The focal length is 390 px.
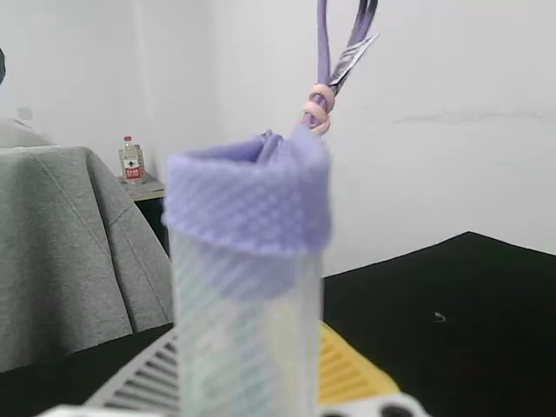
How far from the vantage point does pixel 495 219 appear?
2.345 ft

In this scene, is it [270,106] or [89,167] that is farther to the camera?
[270,106]

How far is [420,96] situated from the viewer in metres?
0.822

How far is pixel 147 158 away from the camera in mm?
1728

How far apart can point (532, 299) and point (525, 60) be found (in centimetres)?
37.9

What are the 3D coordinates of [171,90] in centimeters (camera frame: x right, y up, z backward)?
(-41.2, 49.1, -169.0)

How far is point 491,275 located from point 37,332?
0.652 m

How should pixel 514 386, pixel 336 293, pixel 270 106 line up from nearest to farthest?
pixel 514 386
pixel 336 293
pixel 270 106

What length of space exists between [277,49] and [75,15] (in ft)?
2.976

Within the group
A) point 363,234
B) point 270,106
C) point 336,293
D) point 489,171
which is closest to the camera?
point 336,293

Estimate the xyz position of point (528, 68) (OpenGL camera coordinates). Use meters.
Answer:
(0.414, 0.218, -0.627)

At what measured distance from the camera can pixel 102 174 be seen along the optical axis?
1.943 ft

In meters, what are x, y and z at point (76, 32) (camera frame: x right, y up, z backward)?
(-0.782, 0.704, -1.612)

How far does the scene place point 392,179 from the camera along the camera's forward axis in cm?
92.7

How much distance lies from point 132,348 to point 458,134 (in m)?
0.671

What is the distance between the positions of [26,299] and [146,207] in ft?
3.652

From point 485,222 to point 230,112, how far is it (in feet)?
3.957

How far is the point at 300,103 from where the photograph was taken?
1.224 m

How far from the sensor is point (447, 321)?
0.468 m

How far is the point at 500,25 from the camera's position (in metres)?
0.654

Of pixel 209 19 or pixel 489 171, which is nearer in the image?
pixel 489 171

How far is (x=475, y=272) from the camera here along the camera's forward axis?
1.976 ft

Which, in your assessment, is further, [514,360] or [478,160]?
[478,160]
